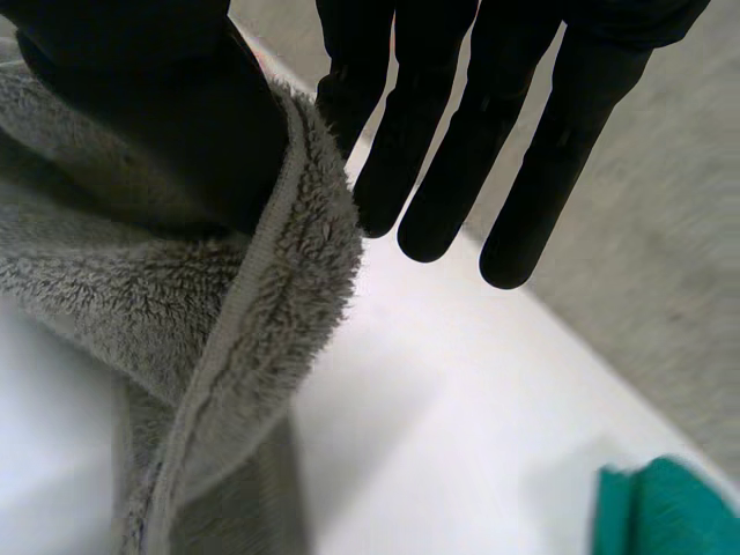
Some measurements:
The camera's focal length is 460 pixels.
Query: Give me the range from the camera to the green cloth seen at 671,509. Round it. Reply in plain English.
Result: Relative to the camera, the green cloth seen at 671,509 sits at a depth of 0.31 metres.
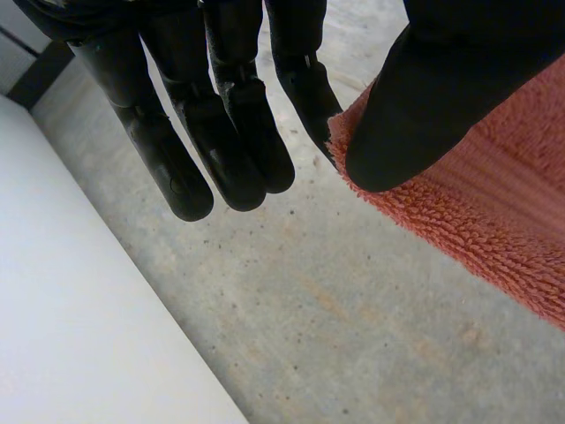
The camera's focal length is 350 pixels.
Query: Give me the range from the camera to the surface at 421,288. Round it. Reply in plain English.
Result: Relative to the camera, the surface at 421,288 sits at a depth of 0.50 metres.
